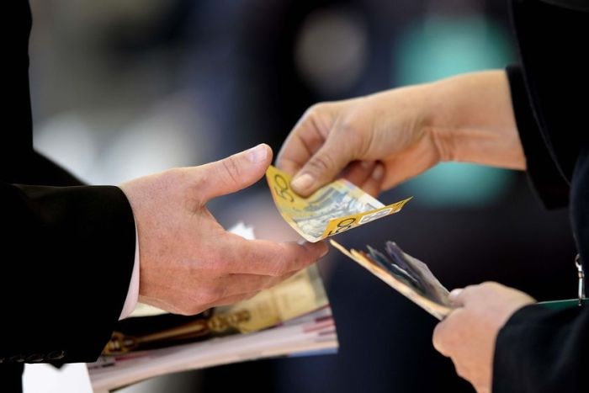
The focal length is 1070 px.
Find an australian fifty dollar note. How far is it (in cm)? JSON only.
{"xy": [326, 206], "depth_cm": 85.9}
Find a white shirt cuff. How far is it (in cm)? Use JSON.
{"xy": [132, 284], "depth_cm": 71.9}
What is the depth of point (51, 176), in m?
0.907
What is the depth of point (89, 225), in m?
0.702
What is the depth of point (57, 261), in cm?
68.8
